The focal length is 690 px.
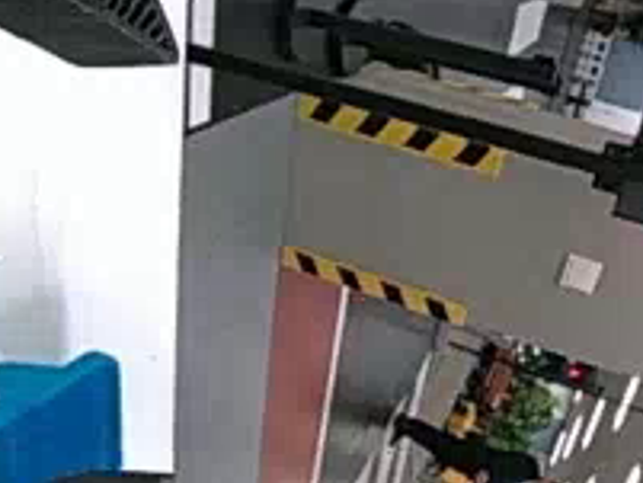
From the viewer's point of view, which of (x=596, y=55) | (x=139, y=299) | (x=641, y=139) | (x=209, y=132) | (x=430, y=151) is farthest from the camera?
(x=596, y=55)

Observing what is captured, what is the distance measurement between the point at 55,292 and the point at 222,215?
1.834 meters

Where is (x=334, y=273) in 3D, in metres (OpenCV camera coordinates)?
(0.060, 0.130, 2.804)

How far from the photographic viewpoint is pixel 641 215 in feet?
5.275

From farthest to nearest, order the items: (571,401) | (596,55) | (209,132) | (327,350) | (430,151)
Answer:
(596,55) > (571,401) > (327,350) > (430,151) > (209,132)

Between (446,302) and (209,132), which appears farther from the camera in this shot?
(446,302)

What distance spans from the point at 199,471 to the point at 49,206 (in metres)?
2.522

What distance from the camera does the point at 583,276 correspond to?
2.357m

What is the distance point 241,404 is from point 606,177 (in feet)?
6.561

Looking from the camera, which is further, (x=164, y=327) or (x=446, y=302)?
(x=446, y=302)

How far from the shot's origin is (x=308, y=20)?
8.087 ft

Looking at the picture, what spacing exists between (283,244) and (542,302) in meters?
1.057

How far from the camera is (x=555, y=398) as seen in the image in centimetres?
788.2

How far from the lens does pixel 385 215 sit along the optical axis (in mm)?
2615

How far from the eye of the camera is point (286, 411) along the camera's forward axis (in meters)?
3.572

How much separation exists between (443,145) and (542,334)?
0.794 m

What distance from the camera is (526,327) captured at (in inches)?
99.15

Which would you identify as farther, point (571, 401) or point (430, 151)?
point (571, 401)

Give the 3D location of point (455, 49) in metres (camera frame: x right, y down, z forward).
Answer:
(0.451, -0.641, 2.294)

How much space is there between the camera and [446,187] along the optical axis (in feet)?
8.113

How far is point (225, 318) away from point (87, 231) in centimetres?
209.3

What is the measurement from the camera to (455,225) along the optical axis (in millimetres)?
2508

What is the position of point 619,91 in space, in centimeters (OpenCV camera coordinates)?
(540.0, -275.3, 1203.1)
